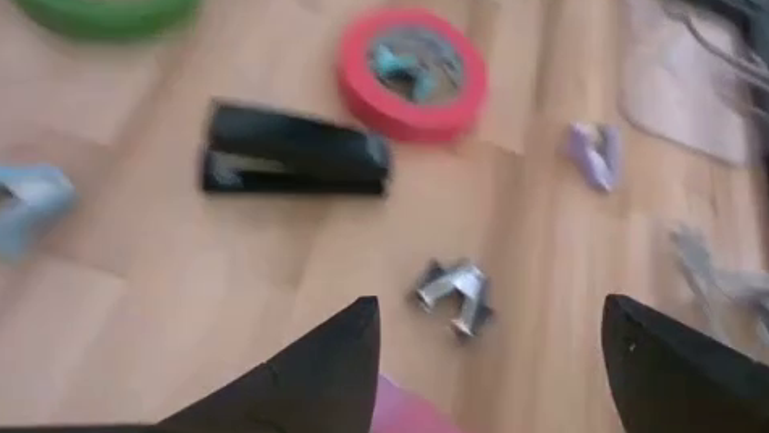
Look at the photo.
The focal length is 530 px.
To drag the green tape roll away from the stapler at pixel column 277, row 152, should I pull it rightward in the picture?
no

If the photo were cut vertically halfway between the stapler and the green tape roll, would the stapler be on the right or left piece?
right

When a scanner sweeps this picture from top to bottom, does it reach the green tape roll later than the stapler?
no

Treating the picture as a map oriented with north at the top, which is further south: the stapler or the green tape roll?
the stapler

